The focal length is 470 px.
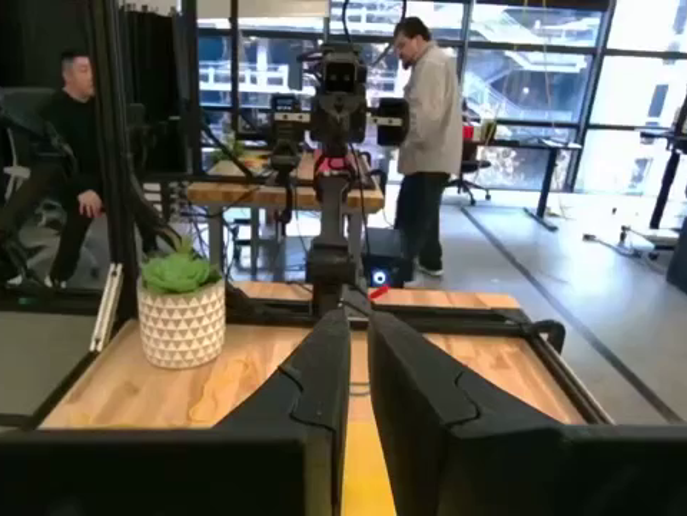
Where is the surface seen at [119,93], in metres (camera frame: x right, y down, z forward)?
(-0.335, -0.245, 0.678)

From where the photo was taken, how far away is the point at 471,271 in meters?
3.615

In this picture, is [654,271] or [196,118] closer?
[196,118]

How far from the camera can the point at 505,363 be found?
0.783 metres

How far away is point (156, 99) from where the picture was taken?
95.76 inches

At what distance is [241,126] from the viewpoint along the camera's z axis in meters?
2.519

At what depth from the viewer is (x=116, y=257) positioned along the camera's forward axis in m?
0.765

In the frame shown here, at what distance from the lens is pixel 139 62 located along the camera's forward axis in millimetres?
2538

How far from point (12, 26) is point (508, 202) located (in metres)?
4.611

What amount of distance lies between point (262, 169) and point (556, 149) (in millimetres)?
3665

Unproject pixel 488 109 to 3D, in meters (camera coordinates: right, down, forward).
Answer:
(1.421, -1.453, 4.626)

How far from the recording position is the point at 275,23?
382.7 cm

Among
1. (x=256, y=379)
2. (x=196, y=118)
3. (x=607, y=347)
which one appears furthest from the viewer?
(x=607, y=347)

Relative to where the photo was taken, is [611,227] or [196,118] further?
[611,227]

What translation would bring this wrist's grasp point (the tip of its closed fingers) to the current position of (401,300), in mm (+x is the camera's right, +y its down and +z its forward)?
(111, 67, 846)

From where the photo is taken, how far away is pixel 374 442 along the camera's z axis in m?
0.586

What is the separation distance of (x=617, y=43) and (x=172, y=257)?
498.8cm

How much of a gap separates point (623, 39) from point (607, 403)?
3.638m

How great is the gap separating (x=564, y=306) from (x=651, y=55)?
2.822 m

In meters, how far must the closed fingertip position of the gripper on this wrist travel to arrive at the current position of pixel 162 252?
0.670

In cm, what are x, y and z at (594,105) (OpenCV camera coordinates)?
(241.2, -146.6, 455.8)

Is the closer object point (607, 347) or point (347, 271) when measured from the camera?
point (347, 271)

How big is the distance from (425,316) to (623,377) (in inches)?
82.92

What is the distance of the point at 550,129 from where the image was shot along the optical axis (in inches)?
183.32

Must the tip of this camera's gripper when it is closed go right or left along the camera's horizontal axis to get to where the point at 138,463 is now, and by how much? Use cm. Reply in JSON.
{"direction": "left", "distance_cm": 2.1}

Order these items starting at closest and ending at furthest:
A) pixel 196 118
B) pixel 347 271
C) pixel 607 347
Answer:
pixel 347 271 → pixel 196 118 → pixel 607 347

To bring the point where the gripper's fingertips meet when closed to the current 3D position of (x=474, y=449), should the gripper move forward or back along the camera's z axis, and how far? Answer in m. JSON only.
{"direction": "back", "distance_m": 0.052}
